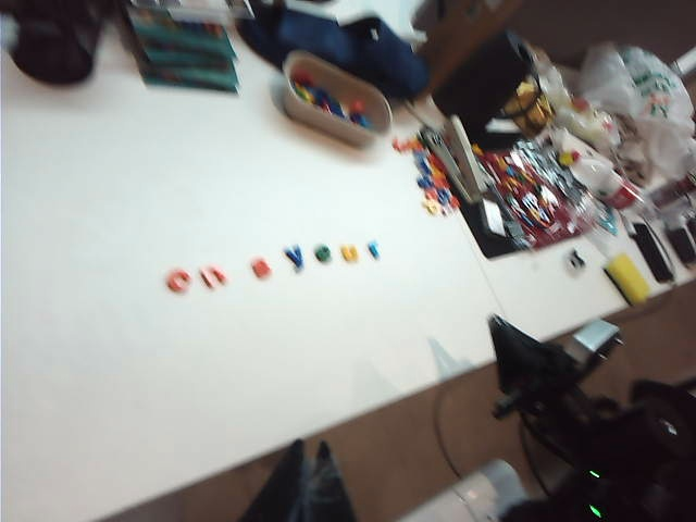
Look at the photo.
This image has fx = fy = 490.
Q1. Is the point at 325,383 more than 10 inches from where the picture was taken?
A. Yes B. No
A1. A

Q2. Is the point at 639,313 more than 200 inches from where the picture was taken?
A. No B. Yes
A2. A

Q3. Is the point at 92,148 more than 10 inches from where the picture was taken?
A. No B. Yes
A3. B

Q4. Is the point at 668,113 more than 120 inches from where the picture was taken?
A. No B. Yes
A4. A

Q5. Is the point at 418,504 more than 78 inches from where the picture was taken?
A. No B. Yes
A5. A

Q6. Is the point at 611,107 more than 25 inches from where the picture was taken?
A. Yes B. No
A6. A

